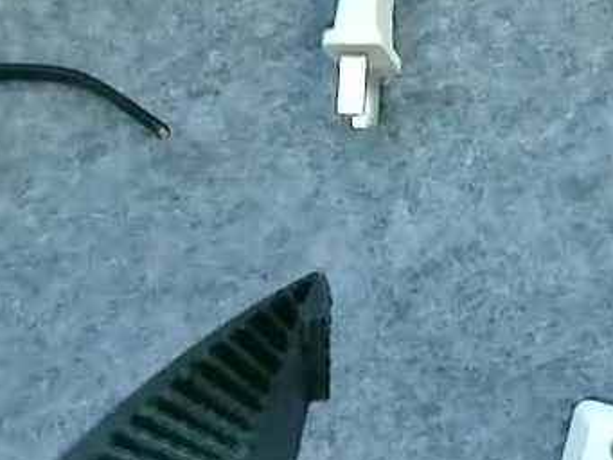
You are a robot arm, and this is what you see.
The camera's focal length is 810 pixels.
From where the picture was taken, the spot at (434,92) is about 7.5 inches away.
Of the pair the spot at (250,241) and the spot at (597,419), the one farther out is the spot at (250,241).
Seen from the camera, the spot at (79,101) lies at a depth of 8.4 inches.
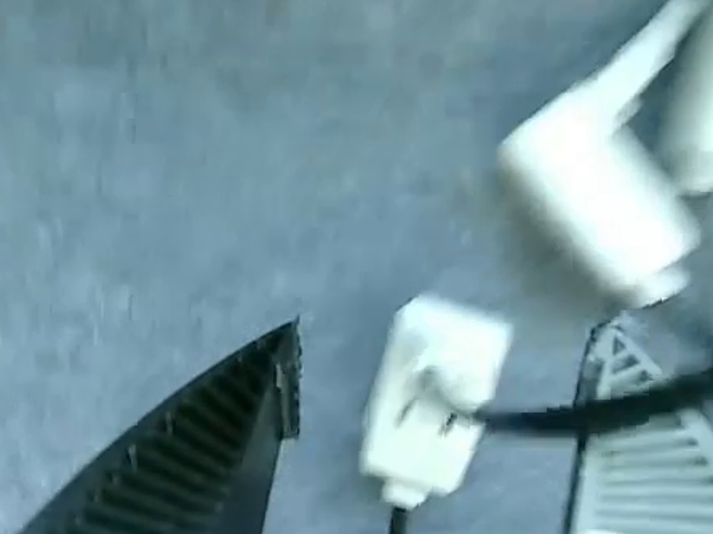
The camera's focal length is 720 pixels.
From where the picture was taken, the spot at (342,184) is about 8.3 inches away.
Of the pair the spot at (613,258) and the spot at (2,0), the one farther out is the spot at (2,0).
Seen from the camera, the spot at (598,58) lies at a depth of 7.4 inches.
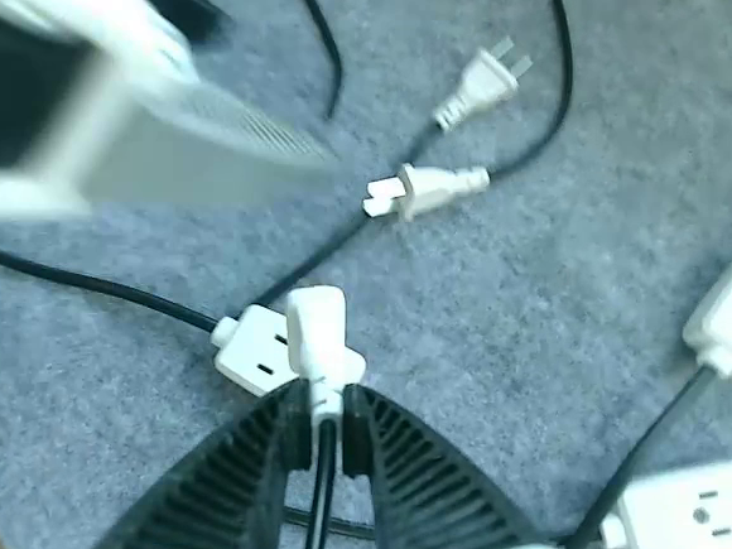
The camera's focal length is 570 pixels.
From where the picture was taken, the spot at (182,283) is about 8.8 inches away.
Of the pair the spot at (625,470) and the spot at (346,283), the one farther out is the spot at (346,283).
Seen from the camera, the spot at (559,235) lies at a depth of 9.3 inches.
